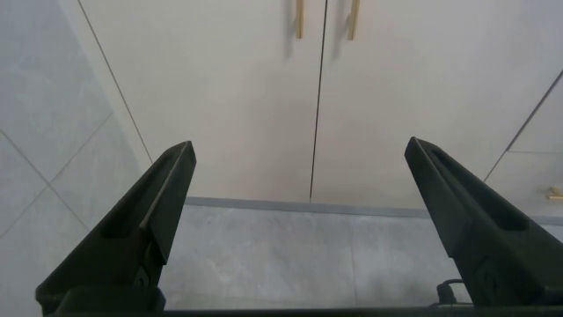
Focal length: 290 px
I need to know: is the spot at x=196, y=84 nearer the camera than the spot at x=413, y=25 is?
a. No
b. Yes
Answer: a
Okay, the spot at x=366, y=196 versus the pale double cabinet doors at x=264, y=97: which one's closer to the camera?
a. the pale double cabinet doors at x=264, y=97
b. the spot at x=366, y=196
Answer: a
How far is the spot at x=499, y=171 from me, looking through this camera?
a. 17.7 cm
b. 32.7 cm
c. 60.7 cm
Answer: c
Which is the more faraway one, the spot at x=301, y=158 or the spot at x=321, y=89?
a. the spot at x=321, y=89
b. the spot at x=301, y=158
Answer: b
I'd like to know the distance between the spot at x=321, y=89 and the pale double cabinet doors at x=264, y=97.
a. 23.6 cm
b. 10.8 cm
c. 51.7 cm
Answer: b
